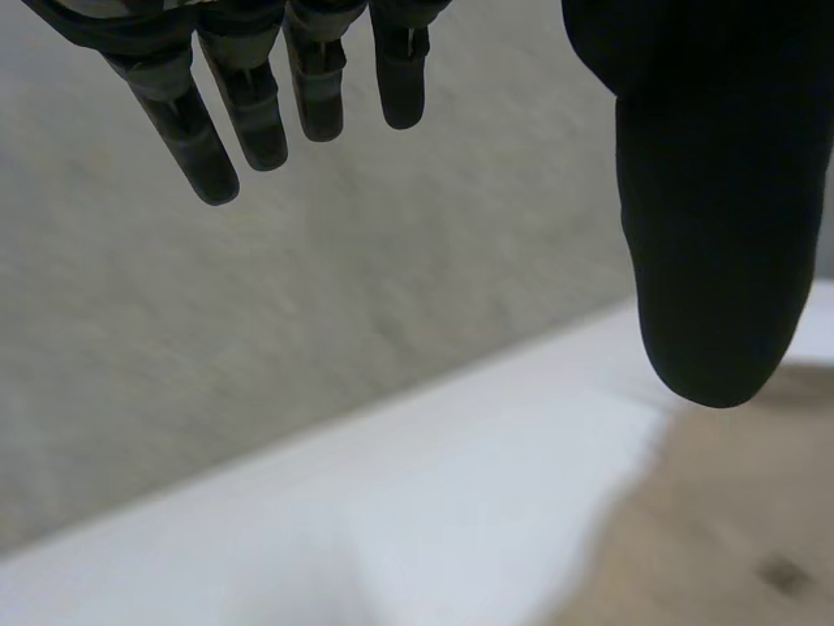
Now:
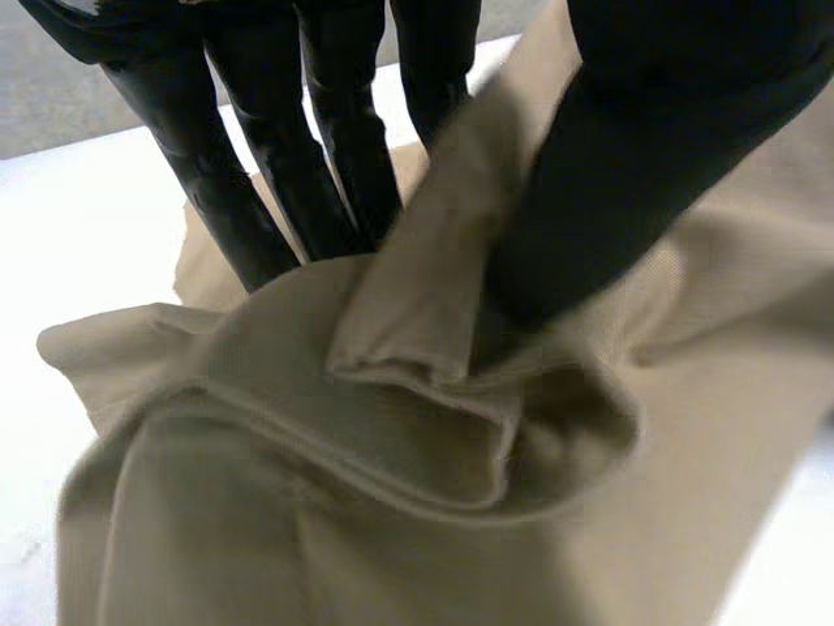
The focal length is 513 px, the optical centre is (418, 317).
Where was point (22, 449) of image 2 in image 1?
out of view
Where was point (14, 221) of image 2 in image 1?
[50, 600]
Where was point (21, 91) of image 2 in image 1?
[62, 455]
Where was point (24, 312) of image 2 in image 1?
out of view
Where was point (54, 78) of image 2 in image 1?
[92, 439]
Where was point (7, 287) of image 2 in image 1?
out of view
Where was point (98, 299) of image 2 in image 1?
out of view
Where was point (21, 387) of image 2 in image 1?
out of view
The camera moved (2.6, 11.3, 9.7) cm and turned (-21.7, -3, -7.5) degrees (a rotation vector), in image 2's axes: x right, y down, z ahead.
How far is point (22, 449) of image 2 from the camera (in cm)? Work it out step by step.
In image 1: out of view, so can't triangulate
Depth ≈ 30.3 cm
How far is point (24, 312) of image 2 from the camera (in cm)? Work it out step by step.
In image 1: out of view, so can't triangulate
Depth ≈ 38.1 cm
